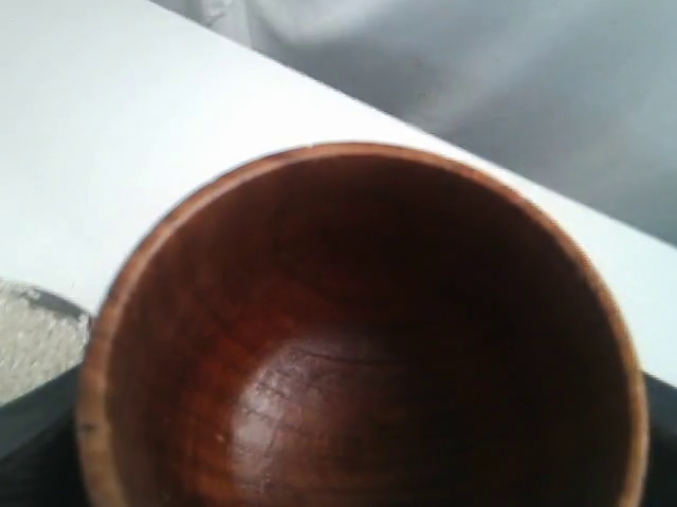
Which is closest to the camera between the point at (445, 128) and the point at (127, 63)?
the point at (127, 63)

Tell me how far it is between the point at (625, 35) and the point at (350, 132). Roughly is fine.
~12 in

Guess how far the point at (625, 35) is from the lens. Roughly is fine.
~20 in

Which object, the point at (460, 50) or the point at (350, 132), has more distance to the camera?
the point at (460, 50)

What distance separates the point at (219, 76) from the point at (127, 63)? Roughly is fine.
~4 in

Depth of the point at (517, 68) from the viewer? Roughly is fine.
~23 in

